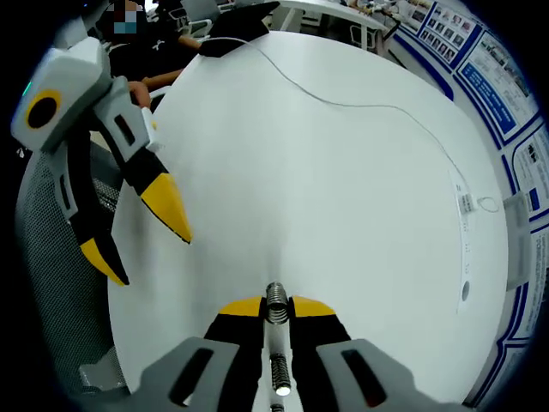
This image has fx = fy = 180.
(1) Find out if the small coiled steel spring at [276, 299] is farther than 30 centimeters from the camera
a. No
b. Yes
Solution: a
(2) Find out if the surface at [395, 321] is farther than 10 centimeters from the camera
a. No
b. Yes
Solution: b
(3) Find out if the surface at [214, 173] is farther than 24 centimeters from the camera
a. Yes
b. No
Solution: b
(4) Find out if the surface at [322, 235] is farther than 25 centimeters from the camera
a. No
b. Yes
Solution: a
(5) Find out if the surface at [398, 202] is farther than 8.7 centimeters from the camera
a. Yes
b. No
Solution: a
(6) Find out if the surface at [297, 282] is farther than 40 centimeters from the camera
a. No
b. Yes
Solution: a
